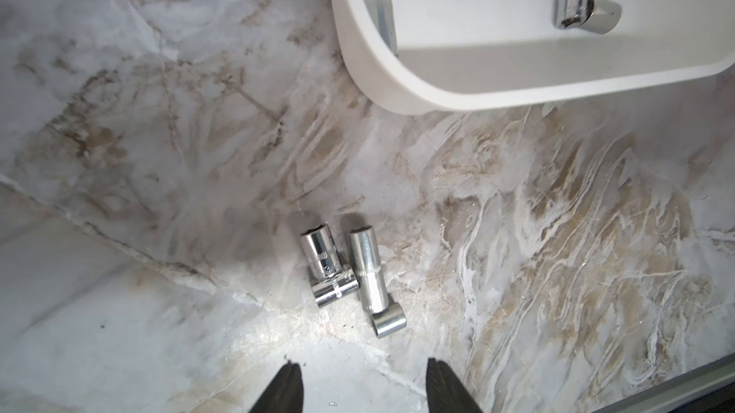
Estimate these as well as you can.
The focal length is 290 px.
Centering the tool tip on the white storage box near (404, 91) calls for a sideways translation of 15 millimetres to the right.
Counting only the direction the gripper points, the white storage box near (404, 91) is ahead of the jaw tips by 57 millimetres.
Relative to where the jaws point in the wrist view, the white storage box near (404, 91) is 78 millimetres up.
